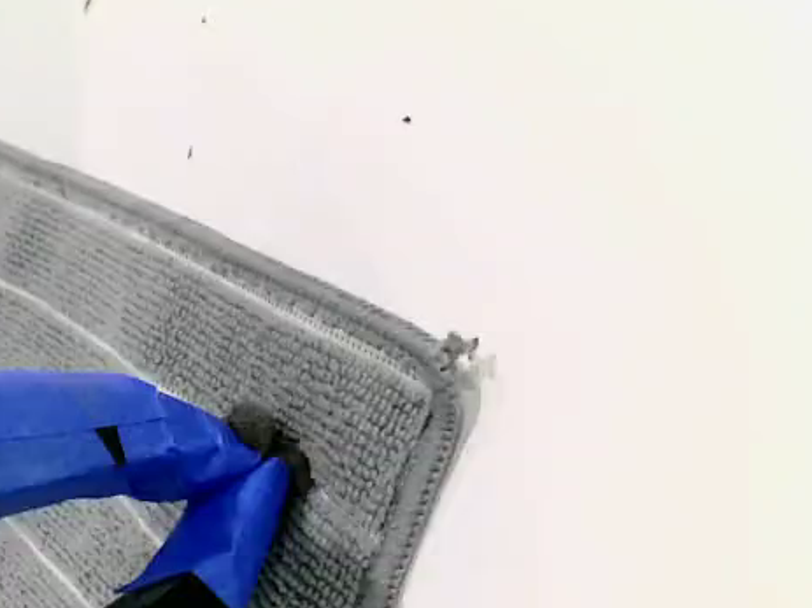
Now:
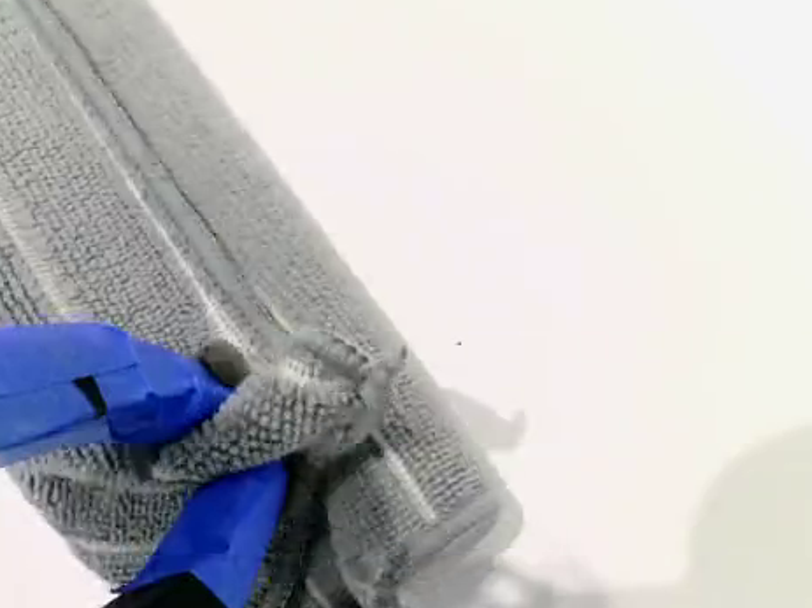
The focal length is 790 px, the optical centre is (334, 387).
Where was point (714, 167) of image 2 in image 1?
out of view
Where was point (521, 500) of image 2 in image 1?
out of view
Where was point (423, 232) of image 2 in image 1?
out of view
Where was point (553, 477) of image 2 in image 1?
out of view
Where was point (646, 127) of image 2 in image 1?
out of view
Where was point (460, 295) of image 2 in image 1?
out of view
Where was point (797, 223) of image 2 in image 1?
out of view
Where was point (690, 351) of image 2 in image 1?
out of view
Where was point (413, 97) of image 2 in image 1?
out of view
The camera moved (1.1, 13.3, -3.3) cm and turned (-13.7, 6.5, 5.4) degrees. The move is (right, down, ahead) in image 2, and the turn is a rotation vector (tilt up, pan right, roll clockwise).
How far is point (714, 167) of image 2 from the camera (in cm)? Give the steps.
Same point in image 1: out of view, so can't triangulate
Depth by eye ≈ 13.1 cm
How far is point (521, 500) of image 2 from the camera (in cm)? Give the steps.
Same point in image 1: out of view, so can't triangulate
Depth by eye ≈ 15.7 cm
